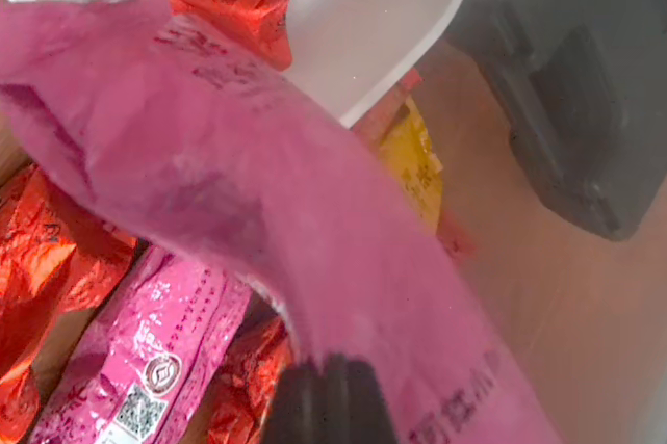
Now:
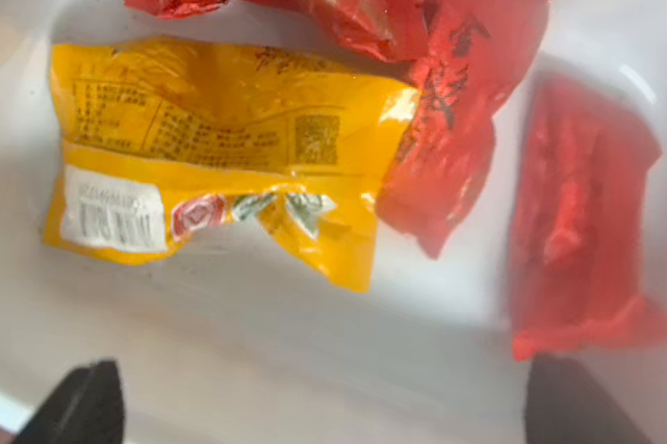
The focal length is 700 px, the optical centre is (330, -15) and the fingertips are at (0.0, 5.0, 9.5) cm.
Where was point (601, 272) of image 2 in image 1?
out of view
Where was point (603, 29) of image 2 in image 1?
out of view
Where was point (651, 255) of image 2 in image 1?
[293, 18]
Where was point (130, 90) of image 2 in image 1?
out of view
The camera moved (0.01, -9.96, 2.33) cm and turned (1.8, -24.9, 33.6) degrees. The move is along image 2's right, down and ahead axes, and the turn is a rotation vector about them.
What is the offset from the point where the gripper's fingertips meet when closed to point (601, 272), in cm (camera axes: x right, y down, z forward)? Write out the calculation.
Same point in image 1: out of view, so can't triangulate
Estimated depth ≈ 22.9 cm
Right of the camera ≈ 8.9 cm
Down from the camera ≈ 8.8 cm
From the fingertips = (right, down, depth) - fingertips = (8.9, 8.8, 22.9) - (0.0, 5.0, 9.5) = (8.9, 3.8, 13.4) cm
If I closed now, would that point be between the fingertips? no
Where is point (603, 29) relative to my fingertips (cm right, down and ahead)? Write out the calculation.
Same point in image 1: out of view, so can't triangulate
Estimated depth ≈ 25.4 cm
Right of the camera = (x - centre x) × depth / focal length = (603 - 330) × 25.4 / 700 = 9.9 cm
Down from the camera = (y - centre y) × depth / focal length = (29 - (-15)) × 25.4 / 700 = 1.6 cm
From the fingertips = (right, down, depth) - fingertips = (9.9, 1.6, 25.4) - (0.0, 5.0, 9.5) = (9.9, -3.4, 15.9) cm
If I closed now, would that point be between the fingertips? no
